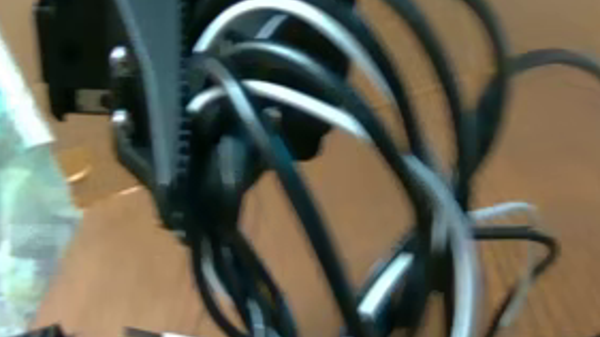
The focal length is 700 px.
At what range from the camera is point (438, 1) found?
36.59 inches

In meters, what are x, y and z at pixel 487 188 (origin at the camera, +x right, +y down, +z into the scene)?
(0.185, 0.021, 0.678)

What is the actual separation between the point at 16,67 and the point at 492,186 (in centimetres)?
64.6

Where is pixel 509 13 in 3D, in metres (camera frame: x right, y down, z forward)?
(0.280, -0.205, 0.937)

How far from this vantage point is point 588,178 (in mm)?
636

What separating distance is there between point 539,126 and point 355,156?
21.6 centimetres

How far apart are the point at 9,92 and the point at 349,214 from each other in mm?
527

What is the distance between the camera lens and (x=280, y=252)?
2.293ft

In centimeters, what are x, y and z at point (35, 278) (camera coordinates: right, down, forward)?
(-41.1, 17.2, 107.4)

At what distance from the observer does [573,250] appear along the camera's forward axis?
54.5 cm

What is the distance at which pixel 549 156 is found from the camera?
0.697 meters

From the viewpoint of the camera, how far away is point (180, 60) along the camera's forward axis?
0.604ft

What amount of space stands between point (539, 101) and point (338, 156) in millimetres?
249

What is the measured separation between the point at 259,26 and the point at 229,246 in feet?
0.200

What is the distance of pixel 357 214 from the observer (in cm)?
71.3

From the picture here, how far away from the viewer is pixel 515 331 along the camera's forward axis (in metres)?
0.481

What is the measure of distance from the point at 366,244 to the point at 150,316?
0.219 metres

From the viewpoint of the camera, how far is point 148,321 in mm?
656
